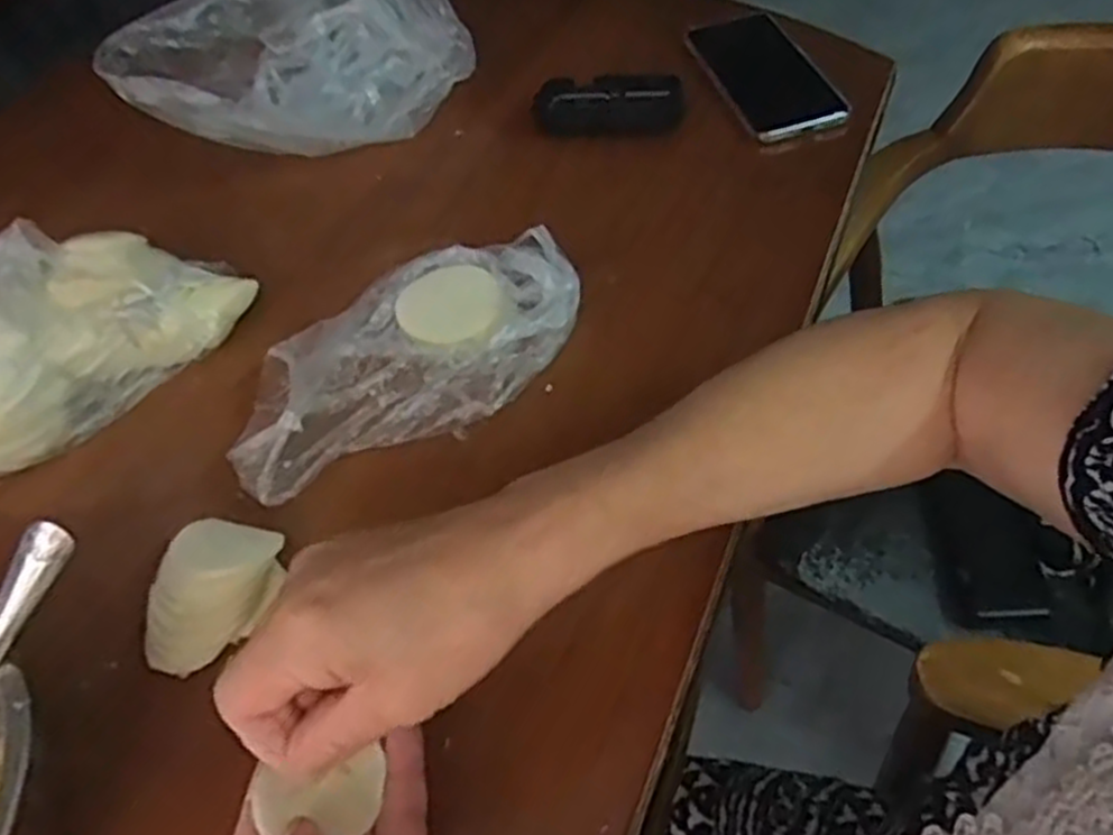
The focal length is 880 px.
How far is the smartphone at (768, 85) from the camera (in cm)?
68.4
